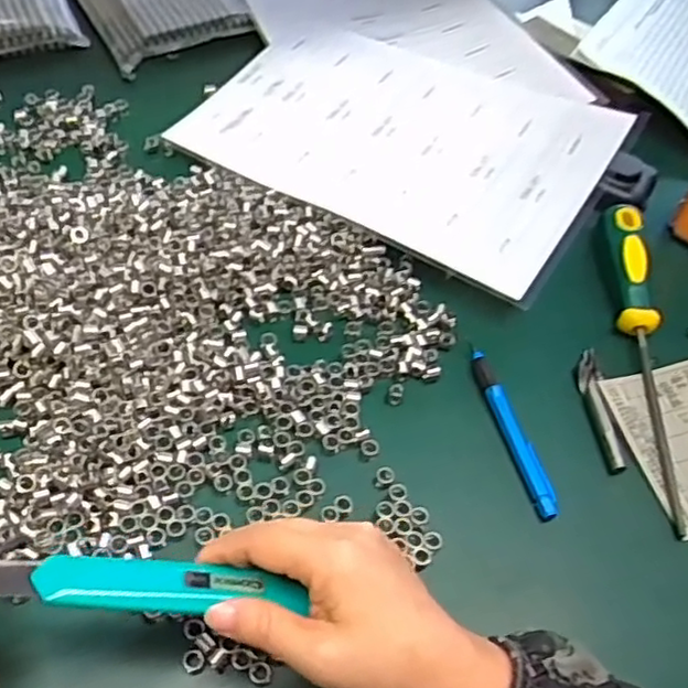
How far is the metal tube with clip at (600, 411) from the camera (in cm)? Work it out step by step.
Opposite edges: (581, 354), (618, 474)
Physical size ≈ 7.8 cm
Size in pixels = √((618 − 581)² + (474 − 354)²) = 126 px
Focal length ≈ 730 px
Depth = focal length × physical size ÷ size in pixels = 730 × 7.8 ÷ 126 = 45.2 cm
